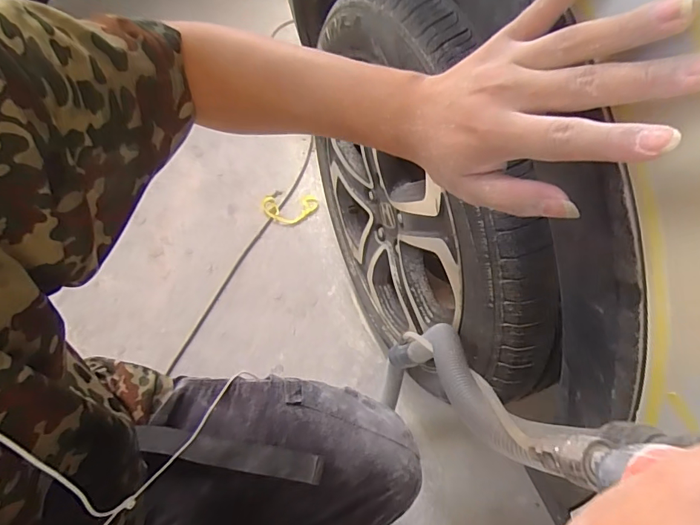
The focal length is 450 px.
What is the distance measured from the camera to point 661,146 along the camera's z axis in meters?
0.189

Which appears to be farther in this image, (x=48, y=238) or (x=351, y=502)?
(x=351, y=502)

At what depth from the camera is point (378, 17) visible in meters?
0.507

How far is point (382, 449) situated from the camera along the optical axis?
59.4cm

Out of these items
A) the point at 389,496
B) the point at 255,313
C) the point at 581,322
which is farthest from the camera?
the point at 255,313

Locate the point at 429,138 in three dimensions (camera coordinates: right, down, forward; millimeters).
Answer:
(51, -80, 292)

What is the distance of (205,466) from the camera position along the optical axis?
504 mm

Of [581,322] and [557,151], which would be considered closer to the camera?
[557,151]

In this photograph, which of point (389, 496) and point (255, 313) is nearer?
point (389, 496)

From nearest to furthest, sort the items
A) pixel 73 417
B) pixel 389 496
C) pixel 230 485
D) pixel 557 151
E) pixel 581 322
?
pixel 557 151
pixel 73 417
pixel 581 322
pixel 230 485
pixel 389 496

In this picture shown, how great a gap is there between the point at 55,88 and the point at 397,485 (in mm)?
560

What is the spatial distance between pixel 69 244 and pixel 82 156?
5.8 cm

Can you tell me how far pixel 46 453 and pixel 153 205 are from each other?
3.067 ft

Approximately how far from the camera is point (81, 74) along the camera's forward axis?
11.14 inches

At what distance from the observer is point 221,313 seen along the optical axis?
0.976m

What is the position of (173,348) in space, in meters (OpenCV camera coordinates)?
(-0.362, 0.176, 0.931)

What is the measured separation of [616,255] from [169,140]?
341 mm

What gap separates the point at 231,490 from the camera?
510 millimetres

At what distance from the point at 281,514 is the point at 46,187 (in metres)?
0.441

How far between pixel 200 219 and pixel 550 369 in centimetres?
87.2

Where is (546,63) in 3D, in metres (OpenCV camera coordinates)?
(0.102, -0.104, 0.235)

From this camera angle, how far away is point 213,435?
1.737ft

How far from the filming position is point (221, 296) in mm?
998
